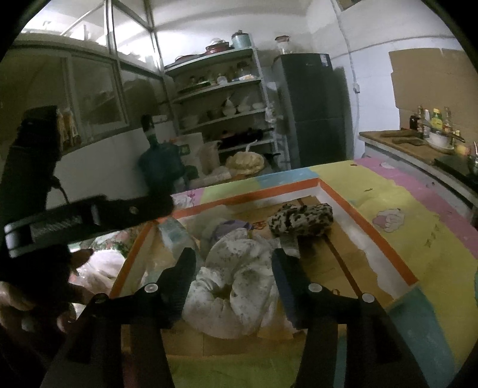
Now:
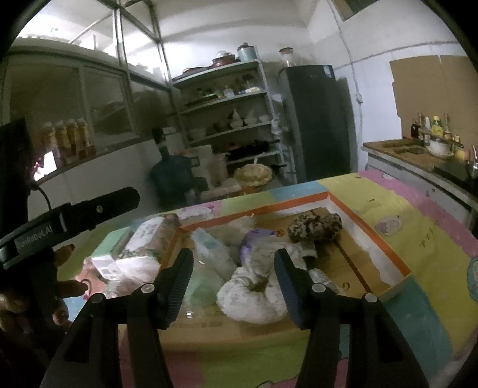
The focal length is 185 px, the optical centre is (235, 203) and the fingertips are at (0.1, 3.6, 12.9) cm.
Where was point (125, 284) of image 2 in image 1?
[88, 280]
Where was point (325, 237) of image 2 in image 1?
[311, 231]
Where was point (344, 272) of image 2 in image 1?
[334, 277]
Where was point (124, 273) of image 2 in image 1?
[90, 268]
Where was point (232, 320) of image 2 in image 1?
[196, 329]
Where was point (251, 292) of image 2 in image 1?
[214, 299]
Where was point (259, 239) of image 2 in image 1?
[230, 233]
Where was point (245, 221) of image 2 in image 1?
[220, 210]
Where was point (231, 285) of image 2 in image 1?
[193, 288]
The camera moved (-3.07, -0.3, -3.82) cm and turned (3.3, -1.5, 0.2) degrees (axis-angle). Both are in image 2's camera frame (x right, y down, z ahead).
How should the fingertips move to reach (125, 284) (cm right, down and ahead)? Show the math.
Match in image 1: (88, 280)
Lens distortion: too large to triangulate
Depth ≈ 19.8 cm
Right of the camera ≈ -14.8 cm
Down from the camera ≈ 10.9 cm
From the fingertips = (right, down, depth) - fingertips = (-14.8, 10.9, 19.8) - (0.1, 3.6, 12.9) = (-14.9, 7.3, 6.9) cm
Between the fingers? no
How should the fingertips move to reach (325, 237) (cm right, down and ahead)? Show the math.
Match in image 1: (311, 231)
Lens distortion: too large to triangulate
Depth ≈ 20.8 cm
Right of the camera ≈ 11.2 cm
Down from the camera ≈ 4.1 cm
From the fingertips = (right, down, depth) - fingertips = (11.2, 4.1, 20.8) - (0.1, 3.6, 12.9) = (11.1, 0.5, 7.9) cm
Between the fingers? no
